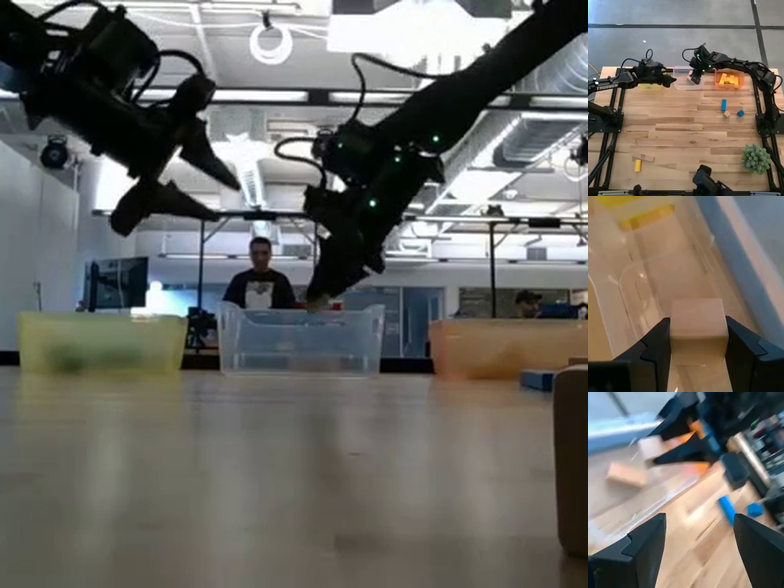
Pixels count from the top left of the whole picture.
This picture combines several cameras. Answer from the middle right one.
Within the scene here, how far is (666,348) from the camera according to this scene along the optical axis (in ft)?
0.274

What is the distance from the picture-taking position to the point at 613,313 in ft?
0.670

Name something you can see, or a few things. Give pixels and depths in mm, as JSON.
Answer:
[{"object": "tan wooden cube", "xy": [697, 320], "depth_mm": 93}]

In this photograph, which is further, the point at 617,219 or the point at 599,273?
the point at 617,219

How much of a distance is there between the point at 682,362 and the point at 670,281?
127mm

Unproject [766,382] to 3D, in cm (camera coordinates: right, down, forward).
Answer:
(2.5, 2.7, 5.5)

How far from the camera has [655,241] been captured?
0.229 metres

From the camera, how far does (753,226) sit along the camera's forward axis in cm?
23.2

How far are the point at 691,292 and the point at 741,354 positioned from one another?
142 mm

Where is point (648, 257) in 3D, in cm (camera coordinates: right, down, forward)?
(-4.8, -4.6, 22.3)

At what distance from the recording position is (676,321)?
0.304 feet

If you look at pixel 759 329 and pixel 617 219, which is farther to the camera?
pixel 617 219

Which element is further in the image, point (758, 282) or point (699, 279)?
point (699, 279)

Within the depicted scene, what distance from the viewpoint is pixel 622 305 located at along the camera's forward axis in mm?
207

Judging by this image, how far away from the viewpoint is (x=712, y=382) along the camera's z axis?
0.185 meters

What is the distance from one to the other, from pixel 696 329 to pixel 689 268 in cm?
13.9

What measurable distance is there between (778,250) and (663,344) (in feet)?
0.665

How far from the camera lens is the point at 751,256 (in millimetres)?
201
